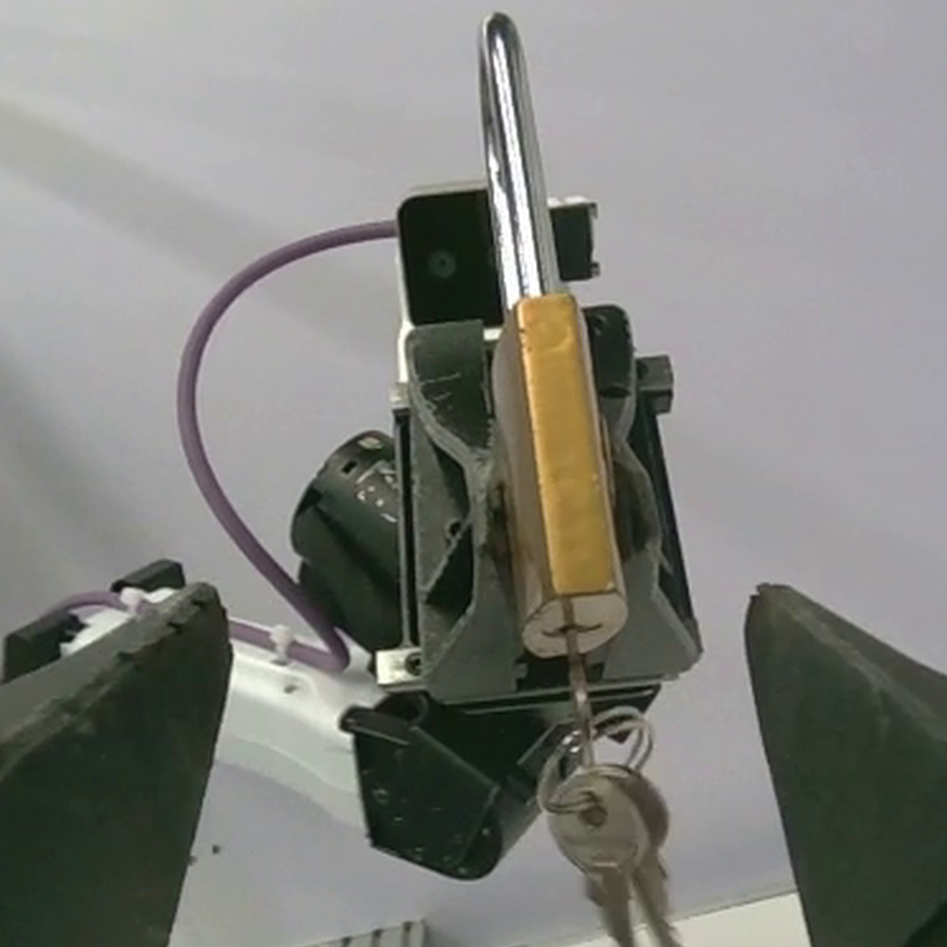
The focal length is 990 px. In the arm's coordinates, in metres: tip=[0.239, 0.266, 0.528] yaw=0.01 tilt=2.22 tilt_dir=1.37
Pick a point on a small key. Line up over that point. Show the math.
Small key: at (593, 821)
Where the gripper would land: (494, 616)
Error right in the picture ≈ 0.006 m
Error up in the picture ≈ 0.001 m
Picture right, in the arm's axes = (cos(yaw), sin(yaw)) = (cos(0.01), sin(0.01)) = (1.000, 0.010)
Picture up, in the arm's axes = (-sin(yaw), cos(yaw)) = (-0.010, 1.000)
Move = error right · picture right + error up · picture up = 0.006 · (1.000, 0.010) + 0.001 · (-0.010, 1.000) = (0.006, 0.001) m
Target = tip + move = (0.239, 0.266) + (0.006, 0.001) = (0.245, 0.267) m
Distance to move = √(0.006² + 0.001²) = 0.006 m
Lined up already (within 0.02 m)? 0.006 < 0.02, so yes
